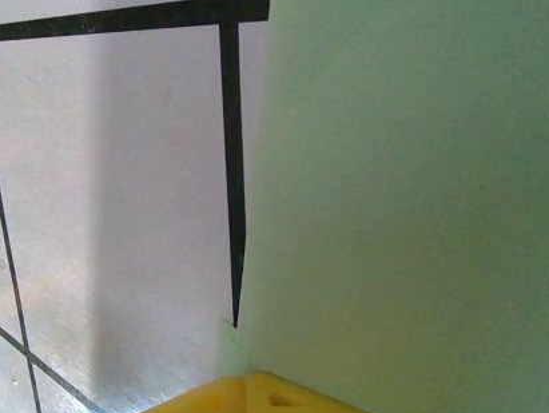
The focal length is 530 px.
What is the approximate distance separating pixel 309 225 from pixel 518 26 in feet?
0.119

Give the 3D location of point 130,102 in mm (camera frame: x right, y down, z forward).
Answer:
(-27, -19, 97)

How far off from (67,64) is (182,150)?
0.126 feet

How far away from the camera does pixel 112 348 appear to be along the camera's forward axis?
127 millimetres

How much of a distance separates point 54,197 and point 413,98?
0.319 ft

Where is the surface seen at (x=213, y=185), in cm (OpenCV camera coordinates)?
(-1.0, -0.4, 8.8)

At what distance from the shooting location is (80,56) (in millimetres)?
104

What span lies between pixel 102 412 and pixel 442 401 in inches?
4.10

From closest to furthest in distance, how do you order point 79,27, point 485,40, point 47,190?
point 485,40 < point 79,27 < point 47,190

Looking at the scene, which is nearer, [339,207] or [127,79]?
[339,207]

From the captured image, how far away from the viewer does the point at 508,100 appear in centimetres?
5.5

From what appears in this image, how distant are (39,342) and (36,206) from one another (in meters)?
0.050

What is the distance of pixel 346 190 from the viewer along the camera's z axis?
71 mm

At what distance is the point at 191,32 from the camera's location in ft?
0.269

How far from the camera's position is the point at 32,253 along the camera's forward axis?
0.145 metres

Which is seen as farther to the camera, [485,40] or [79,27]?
[79,27]

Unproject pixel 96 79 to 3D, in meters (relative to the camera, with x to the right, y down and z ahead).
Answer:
(-0.035, -0.025, 0.102)

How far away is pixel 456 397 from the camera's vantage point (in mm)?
68

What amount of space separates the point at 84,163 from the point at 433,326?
0.081 meters

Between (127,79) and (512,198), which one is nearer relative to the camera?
(512,198)

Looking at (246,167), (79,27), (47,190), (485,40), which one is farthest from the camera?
(47,190)

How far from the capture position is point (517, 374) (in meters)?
0.062

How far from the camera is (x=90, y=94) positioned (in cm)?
10.5
